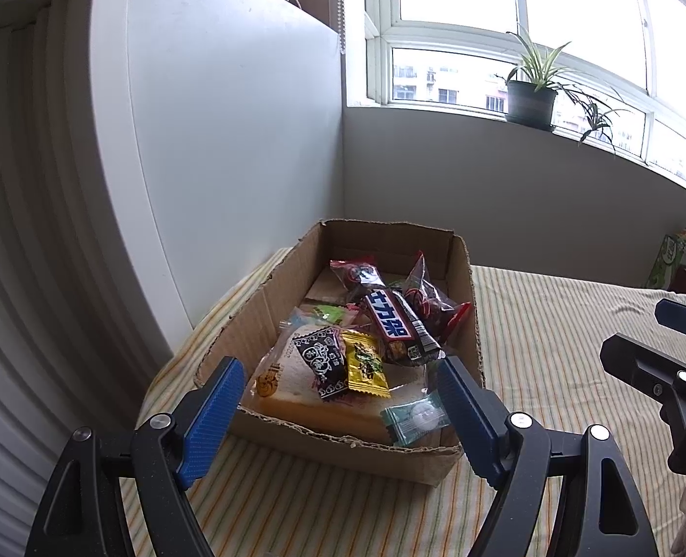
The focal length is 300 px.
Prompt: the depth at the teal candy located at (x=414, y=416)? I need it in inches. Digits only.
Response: 6.2

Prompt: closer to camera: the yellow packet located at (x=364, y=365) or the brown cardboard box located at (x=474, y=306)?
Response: yellow packet

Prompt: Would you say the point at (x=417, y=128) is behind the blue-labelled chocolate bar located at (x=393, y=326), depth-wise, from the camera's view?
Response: Yes

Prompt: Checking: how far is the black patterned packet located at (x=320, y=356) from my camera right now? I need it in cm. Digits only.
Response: 18.3

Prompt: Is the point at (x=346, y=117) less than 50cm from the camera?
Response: No

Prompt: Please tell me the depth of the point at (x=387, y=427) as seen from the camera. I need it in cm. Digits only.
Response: 15.2

